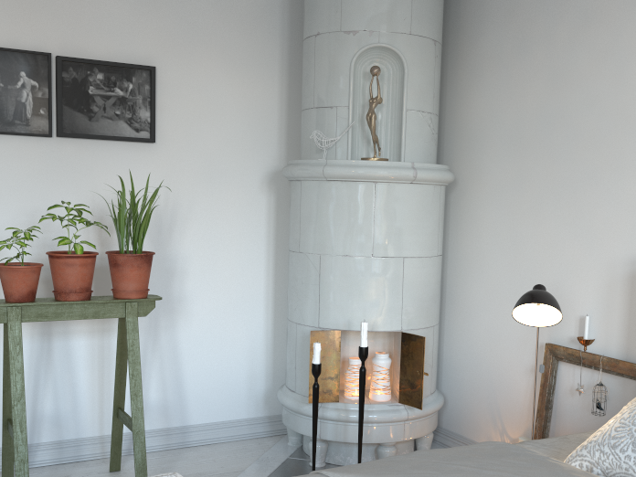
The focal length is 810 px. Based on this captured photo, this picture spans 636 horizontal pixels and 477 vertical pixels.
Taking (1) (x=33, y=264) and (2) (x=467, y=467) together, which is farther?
(1) (x=33, y=264)

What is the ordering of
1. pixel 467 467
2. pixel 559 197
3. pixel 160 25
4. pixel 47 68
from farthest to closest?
pixel 160 25 → pixel 47 68 → pixel 559 197 → pixel 467 467

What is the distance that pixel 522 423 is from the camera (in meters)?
3.40

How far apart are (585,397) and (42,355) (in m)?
2.27

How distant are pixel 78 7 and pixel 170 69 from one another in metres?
0.45

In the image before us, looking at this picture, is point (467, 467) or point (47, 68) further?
point (47, 68)

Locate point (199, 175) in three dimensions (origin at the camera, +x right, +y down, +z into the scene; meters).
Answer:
(-0.55, -0.29, 3.80)

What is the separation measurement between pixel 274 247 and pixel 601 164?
1634 mm

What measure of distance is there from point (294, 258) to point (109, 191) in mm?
860

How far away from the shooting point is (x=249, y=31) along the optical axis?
3874mm

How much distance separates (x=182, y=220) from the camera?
377 centimetres

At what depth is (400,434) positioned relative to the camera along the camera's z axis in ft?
11.3

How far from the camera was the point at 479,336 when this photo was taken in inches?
144

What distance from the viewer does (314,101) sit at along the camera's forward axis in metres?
3.54

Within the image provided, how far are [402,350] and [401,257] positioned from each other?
1.31 ft

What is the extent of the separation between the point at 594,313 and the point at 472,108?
1157mm

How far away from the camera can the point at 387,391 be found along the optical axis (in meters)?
3.48

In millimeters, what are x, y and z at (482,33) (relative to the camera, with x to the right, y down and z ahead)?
(735, -915, 3669)

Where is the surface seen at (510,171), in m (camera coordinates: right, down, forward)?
(0.83, -0.29, 3.49)

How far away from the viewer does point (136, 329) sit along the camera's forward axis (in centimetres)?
316

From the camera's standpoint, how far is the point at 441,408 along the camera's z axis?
3.90 meters

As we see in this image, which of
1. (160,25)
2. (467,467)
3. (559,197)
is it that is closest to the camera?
(467,467)

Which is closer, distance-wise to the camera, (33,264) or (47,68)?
(33,264)
